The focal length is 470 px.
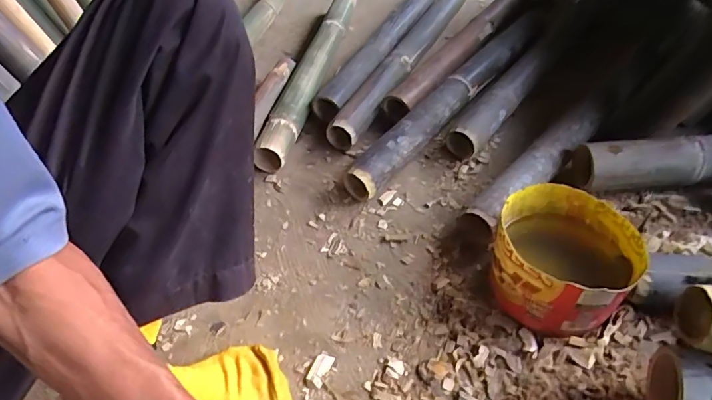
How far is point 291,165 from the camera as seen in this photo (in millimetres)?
790

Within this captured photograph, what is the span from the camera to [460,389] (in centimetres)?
49.4

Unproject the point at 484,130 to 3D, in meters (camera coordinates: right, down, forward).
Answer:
(0.191, -0.104, 0.694)

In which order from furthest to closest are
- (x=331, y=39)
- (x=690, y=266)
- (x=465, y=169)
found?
1. (x=331, y=39)
2. (x=465, y=169)
3. (x=690, y=266)

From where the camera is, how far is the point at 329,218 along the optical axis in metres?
0.693

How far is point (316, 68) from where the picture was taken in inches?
35.78

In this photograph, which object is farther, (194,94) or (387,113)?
(387,113)

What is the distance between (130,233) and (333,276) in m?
0.287

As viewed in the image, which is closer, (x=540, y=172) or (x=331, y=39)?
(x=540, y=172)

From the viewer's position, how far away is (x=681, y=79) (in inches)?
24.20

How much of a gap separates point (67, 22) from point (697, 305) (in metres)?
1.210

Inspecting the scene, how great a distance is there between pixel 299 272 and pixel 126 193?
11.86 inches

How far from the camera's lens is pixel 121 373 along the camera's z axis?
269 millimetres

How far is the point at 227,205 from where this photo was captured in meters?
0.430

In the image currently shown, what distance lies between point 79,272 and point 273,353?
0.906 ft

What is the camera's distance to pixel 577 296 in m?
0.469

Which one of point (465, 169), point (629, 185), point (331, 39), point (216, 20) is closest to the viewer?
point (216, 20)

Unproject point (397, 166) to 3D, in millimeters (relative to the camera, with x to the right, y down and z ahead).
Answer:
(64, -52, 716)

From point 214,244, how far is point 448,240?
1.082 ft

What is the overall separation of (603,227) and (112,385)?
0.512 meters

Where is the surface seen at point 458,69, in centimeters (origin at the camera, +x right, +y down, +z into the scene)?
(18.1, -23.1, 82.5)

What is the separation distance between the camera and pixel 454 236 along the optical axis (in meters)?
0.638

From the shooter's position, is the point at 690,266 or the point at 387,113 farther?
the point at 387,113
